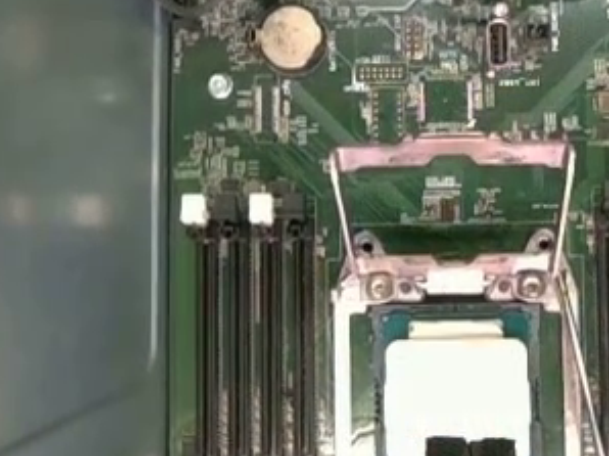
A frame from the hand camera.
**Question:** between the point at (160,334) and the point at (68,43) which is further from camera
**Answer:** the point at (160,334)

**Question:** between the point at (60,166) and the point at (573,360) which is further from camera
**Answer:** the point at (573,360)

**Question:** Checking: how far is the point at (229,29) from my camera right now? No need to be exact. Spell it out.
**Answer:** two hundred sixty-four millimetres

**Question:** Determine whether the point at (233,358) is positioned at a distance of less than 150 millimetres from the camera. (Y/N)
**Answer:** N

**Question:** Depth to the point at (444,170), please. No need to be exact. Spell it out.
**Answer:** two hundred fifty-one millimetres

